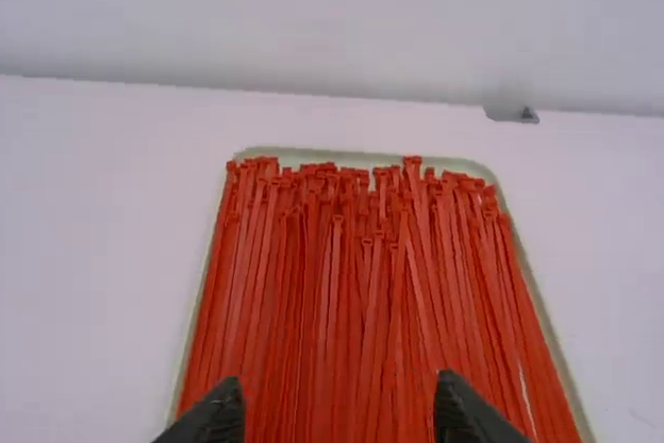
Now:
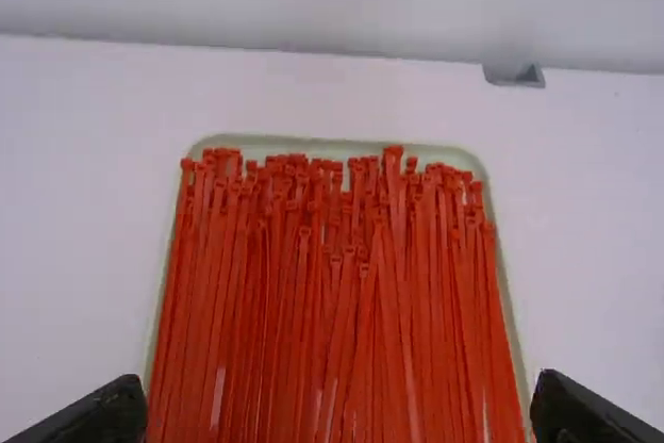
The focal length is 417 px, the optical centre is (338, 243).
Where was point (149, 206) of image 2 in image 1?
[197, 199]
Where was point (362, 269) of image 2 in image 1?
[392, 248]
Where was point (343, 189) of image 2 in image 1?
[370, 189]
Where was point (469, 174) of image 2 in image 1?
[482, 180]
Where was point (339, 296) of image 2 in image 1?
[372, 269]
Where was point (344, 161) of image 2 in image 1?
[369, 169]
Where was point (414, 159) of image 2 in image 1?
[431, 168]
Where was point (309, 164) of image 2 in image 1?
[338, 171]
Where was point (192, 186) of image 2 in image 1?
[236, 183]
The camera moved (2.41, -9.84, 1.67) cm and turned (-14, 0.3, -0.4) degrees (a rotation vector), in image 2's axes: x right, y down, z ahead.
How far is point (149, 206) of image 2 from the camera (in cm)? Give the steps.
Match in image 1: (197, 199)
Lens distortion: small
With the camera's turn undone = (197, 199) rotated by (14, -0.3, 0.4) degrees = (187, 90)
Disparity in y = 90 - 206 = -116 px
Pixels from centre = 90 - 243 = -153 px
Depth = (focal length · move down - pixels from centre · move ahead) / disparity = (417 · (-9.84) - (-153) · 1.67) / (-116) = (-4103.28 - (-255.51)) / (-116) = -3847.77 / (-116) = 33.2 cm
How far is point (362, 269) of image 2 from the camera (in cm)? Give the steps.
Match in image 1: (392, 248)
Lens distortion: small
With the camera's turn undone = (392, 248) rotated by (14, -0.3, 0.4) degrees = (392, 145)
Disparity in y = 145 - 269 = -124 px
Pixels from centre = 145 - 243 = -98 px
Depth = (focal length · move down - pixels from centre · move ahead) / disparity = (417 · (-9.84) - (-98) · 1.67) / (-124) = (-4103.28 - (-163.66)) / (-124) = -3939.62 / (-124) = 31.8 cm
